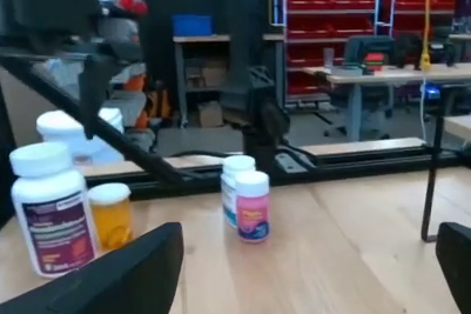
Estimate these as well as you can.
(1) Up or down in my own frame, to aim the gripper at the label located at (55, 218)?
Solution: down
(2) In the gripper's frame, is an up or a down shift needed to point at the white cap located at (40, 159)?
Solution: down
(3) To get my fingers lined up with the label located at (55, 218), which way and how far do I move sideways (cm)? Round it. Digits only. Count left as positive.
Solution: +22
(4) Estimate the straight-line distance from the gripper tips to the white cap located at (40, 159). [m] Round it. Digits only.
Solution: 0.33
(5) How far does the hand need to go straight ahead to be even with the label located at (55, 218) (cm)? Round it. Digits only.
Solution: 23
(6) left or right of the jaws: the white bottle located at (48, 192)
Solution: left
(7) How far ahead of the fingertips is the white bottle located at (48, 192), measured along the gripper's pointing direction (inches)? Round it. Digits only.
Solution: 9
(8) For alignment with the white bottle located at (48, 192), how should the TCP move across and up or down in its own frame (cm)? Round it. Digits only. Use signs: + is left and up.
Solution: +22, -9
